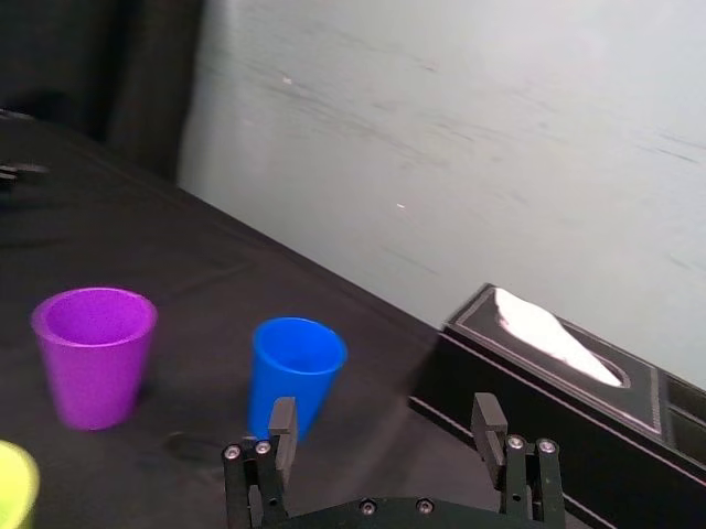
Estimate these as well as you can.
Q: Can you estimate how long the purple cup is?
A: Roughly 0.10 metres
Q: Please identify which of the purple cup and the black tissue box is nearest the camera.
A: The purple cup
